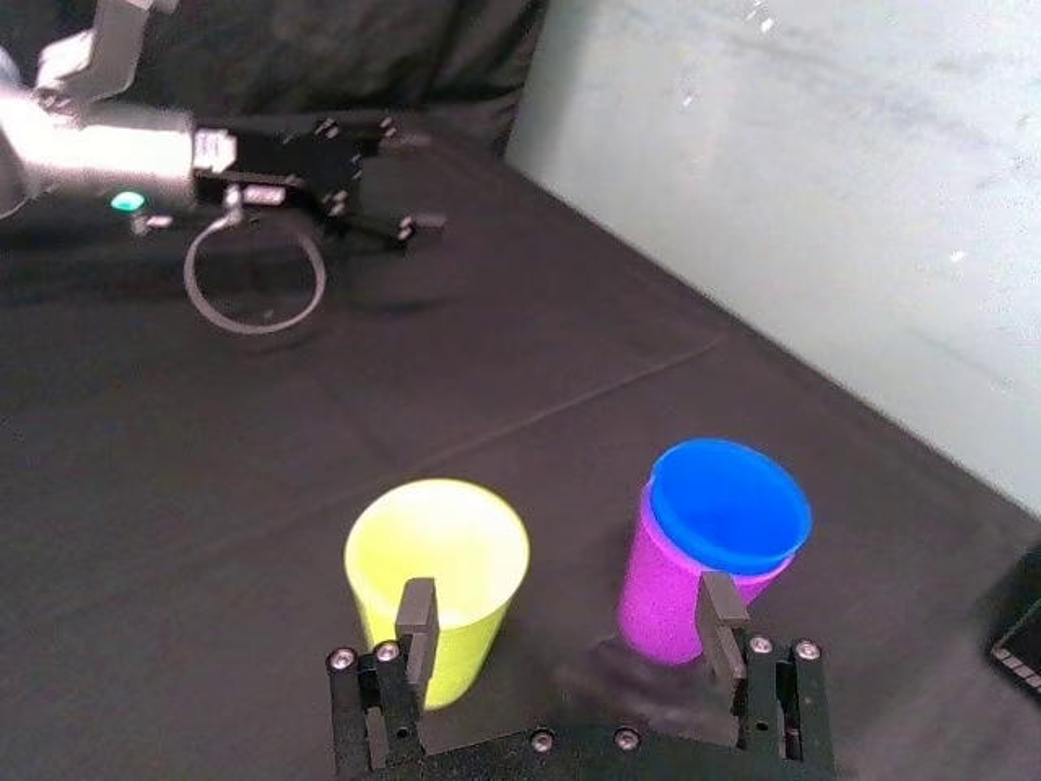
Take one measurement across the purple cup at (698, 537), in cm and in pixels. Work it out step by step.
True size ≈ 10.4 cm
Endpoints: (618, 616), (775, 462)
Size in the image = √((775 − 618)² + (616 − 462)²) = 220 px
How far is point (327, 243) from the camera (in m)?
0.554
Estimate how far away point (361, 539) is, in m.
0.230
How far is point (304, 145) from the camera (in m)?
0.406
